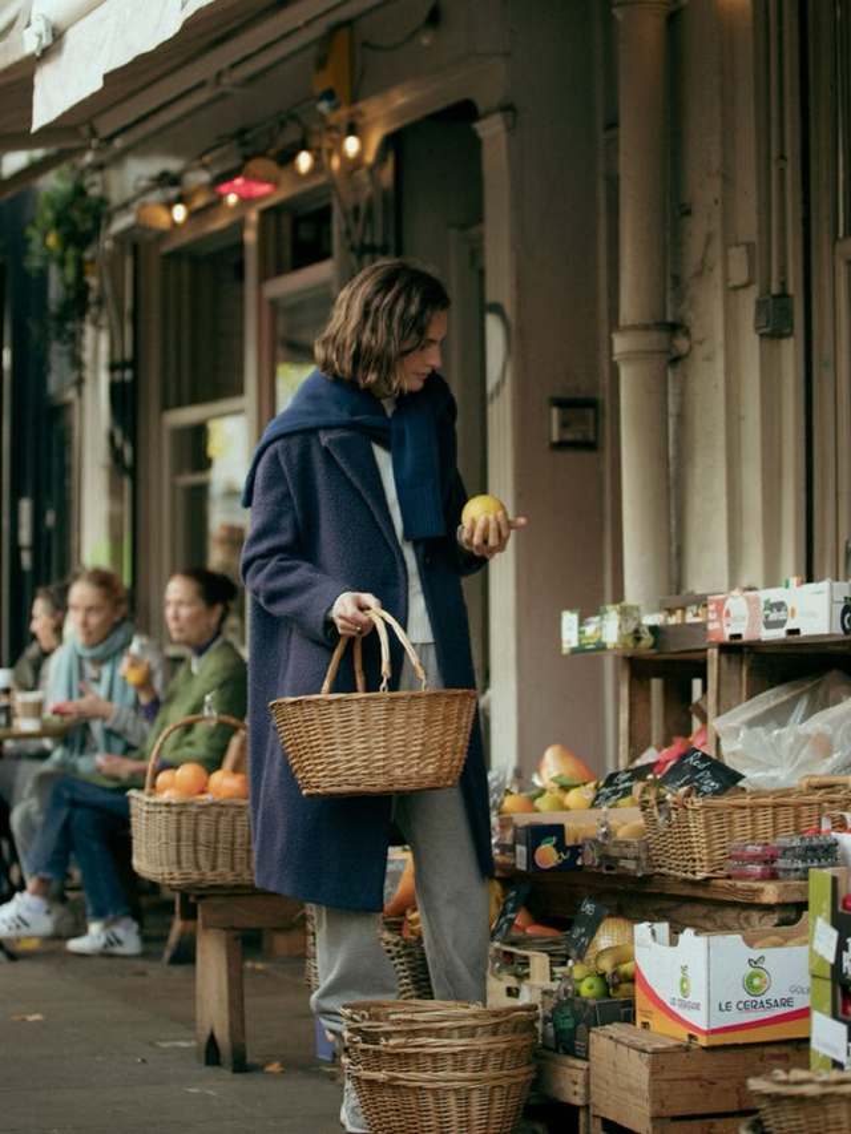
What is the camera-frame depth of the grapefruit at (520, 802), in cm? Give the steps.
Opposite edges: (500, 808), (535, 808)
True span across the view ≈ 10.8 cm
Span in the image = 535 − 500 = 35 px
Focal length ≈ 3140 px
Distance = focal length × true span / span in the image = 3140 × 10.8 / 35 = 968.9 cm
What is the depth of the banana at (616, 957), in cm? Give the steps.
Opposite edges: (594, 964), (633, 954)
True span across the view ≈ 9.8 cm
Span in the image = √((633 − 594)² + (964 − 954)²) = 40 px
Distance = focal length × true span / span in the image = 3140 × 9.8 / 40 = 769.3 cm
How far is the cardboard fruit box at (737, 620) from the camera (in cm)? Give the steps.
Opposite edges: (706, 617), (761, 617)
True span across the view ≈ 15.7 cm
Span in the image = 761 − 706 = 55 px
Distance = focal length × true span / span in the image = 3140 × 15.7 / 55 = 896.3 cm
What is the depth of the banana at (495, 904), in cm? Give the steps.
Opposite edges: (492, 879), (493, 928)
True span across the view ≈ 14.1 cm
Span in the image = √((493 − 492)² + (928 − 879)²) = 49 px
Distance = focal length × true span / span in the image = 3140 × 14.1 / 49 = 903.6 cm
